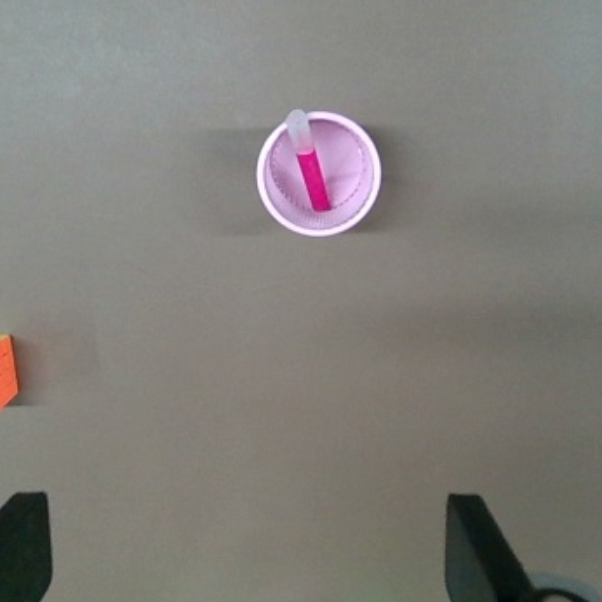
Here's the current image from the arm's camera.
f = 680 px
Q: Sideways distance, fingertips to the pink marker?
A: Right by 1.9 cm
Q: Sideways distance, fingertips to the pink cup?
A: Right by 1.3 cm
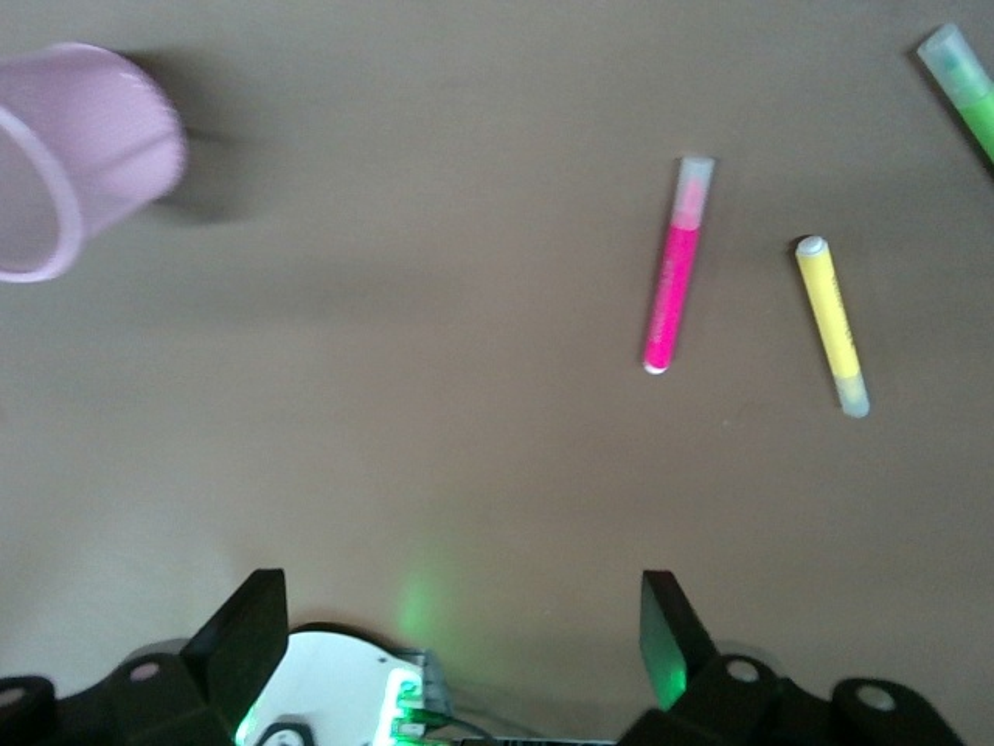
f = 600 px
Q: Sideways distance, fingertips to the pink cup?
A: Left by 17.3 cm
Q: Sideways distance, fingertips to the pink marker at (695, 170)?
A: Right by 11.1 cm
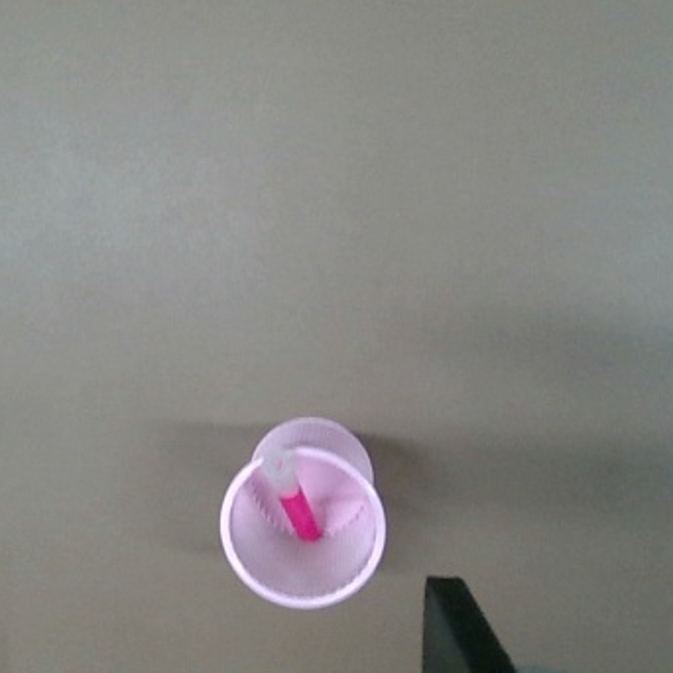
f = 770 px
Q: Sideways distance, fingertips to the pink cup?
A: Right by 3.8 cm
Q: Sideways distance, fingertips to the pink marker?
A: Right by 2.6 cm
